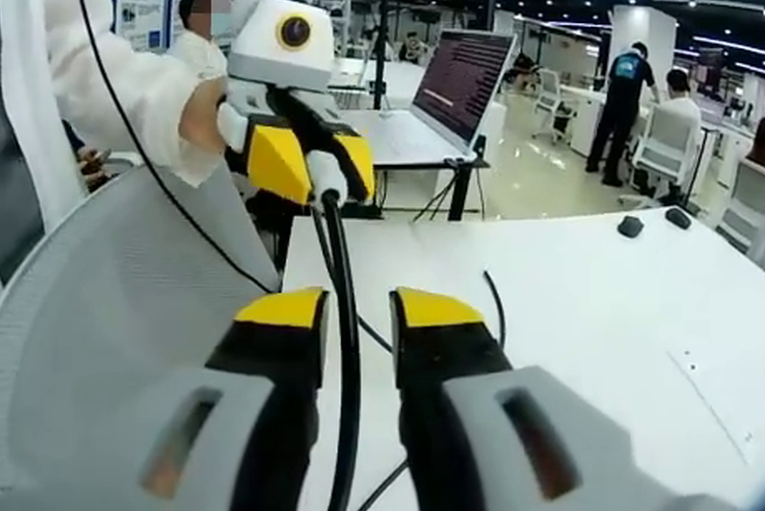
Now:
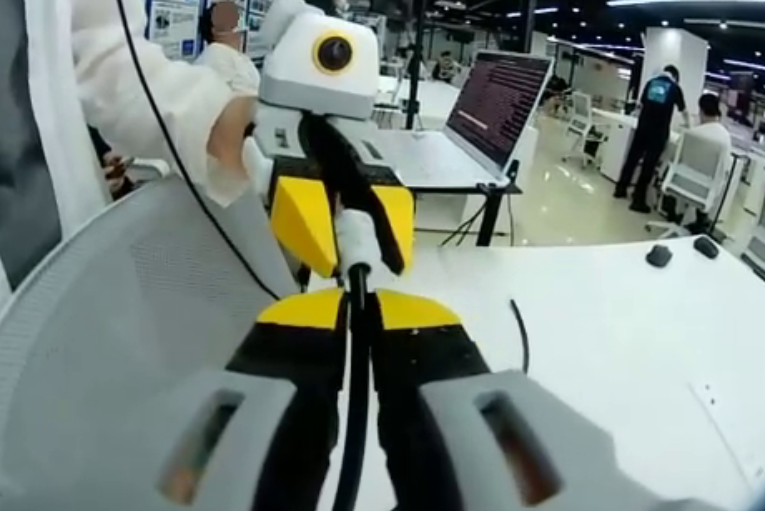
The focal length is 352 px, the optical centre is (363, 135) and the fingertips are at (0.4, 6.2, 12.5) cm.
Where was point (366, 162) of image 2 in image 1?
[328, 121]
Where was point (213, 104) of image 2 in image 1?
[182, 90]
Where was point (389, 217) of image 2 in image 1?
[353, 158]
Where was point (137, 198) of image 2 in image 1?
[113, 188]
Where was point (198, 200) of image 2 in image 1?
[168, 194]
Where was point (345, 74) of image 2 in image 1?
[304, 50]
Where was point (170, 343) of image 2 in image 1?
[152, 331]
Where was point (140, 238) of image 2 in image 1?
[118, 227]
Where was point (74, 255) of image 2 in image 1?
[58, 246]
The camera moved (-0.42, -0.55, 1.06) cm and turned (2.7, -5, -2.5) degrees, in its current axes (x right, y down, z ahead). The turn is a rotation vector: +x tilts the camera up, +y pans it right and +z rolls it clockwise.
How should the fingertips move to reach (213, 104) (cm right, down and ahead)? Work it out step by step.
Match in image 1: (182, 90)
Lens distortion: too large to triangulate
Depth ≈ 28.9 cm
Right of the camera ≈ -13.2 cm
Down from the camera ≈ -2.7 cm
Offset = (right, down, depth) - fingertips = (-13.2, -2.7, 28.9) - (0.4, 6.2, 12.5) = (-13.6, -8.9, 16.4) cm
Between the fingers? no
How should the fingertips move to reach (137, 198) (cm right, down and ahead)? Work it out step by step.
Match in image 1: (113, 188)
Lens distortion: too large to triangulate
Depth ≈ 25.9 cm
Right of the camera ≈ -19.9 cm
Down from the camera ≈ 5.6 cm
Offset = (right, down, depth) - fingertips = (-19.9, 5.6, 25.9) - (0.4, 6.2, 12.5) = (-20.3, -0.6, 13.4) cm
Between the fingers? no
